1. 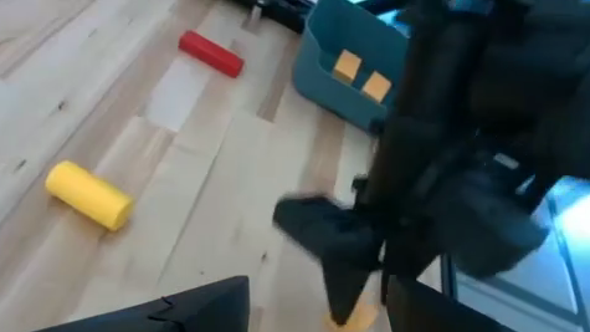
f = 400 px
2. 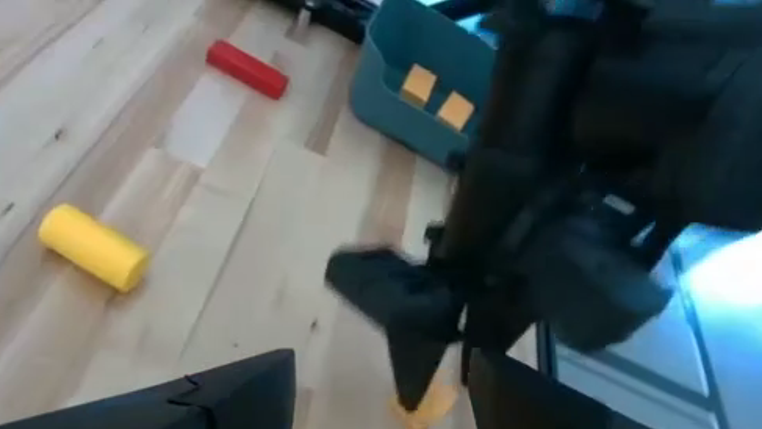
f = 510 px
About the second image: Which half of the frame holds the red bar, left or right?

Left.

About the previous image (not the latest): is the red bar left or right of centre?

Left.

